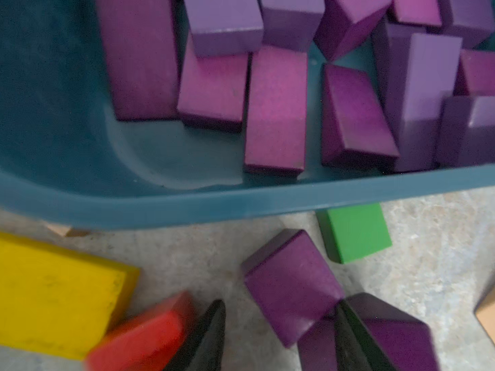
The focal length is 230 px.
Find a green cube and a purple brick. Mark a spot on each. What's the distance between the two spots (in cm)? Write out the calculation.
Green cube: pixel (354, 227), depth ≈ 10.8 cm
Purple brick: pixel (293, 286), depth ≈ 8.7 cm
Offset across the image ≈ 3.4 cm
Depth offset = 10.8 - 8.7 = 2.1 cm
Distance = √(offset across the image² + depth offset²) = √(3.4² + 2.1²) = 4.0 cm
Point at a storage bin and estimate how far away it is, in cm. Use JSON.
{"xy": [63, 165], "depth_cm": 6.7}
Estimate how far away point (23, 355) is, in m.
0.086
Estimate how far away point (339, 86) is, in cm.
12.0
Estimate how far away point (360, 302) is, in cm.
10.3
